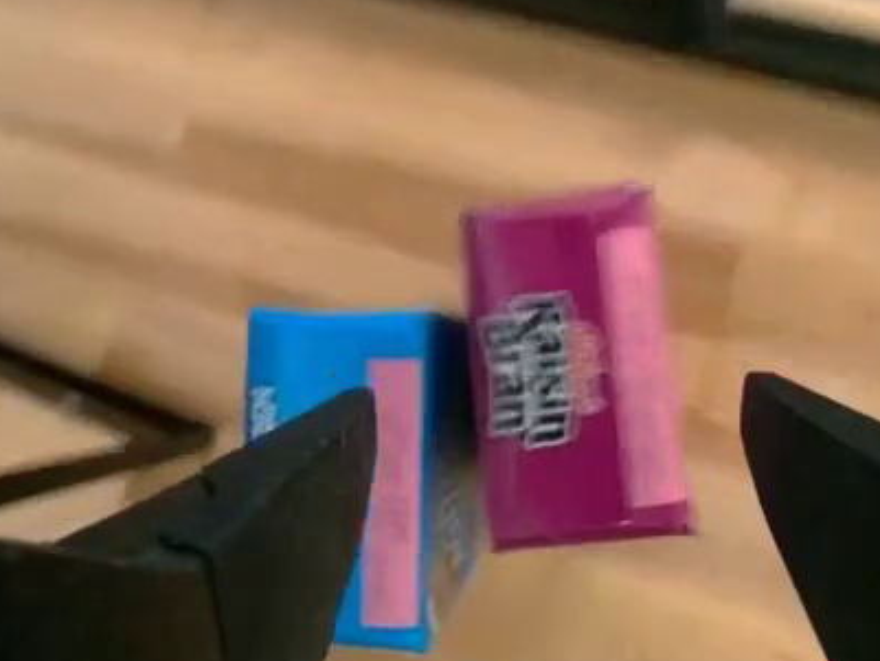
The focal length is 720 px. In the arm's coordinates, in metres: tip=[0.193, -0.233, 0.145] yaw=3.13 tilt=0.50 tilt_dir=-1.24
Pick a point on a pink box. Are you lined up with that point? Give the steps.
Pink box: pixel (573, 363)
Where the gripper would land: (572, 396)
Gap right in the picture ≈ 0.001 m
Gap up in the picture ≈ 0.007 m
Picture right, in the arm's axes = (cos(yaw), sin(yaw)) = (cos(3.13), sin(3.13)) = (-1.000, 0.012)
Picture up, in the arm's axes = (-sin(yaw), cos(yaw)) = (-0.012, -1.000)
Move = gap right × picture right + gap up × picture up = 0.001 × (-1.000, 0.012) + 0.007 × (-0.012, -1.000) = (-0.001, -0.007) m
New position = tip + move = (0.193, -0.233) + (-0.001, -0.007) = (0.192, -0.240) m
Distance to move = √((-0.001)² + (-0.007)²) = 0.007 m
Lined up (within 0.02 m)? 0.007 < 0.02, so yes
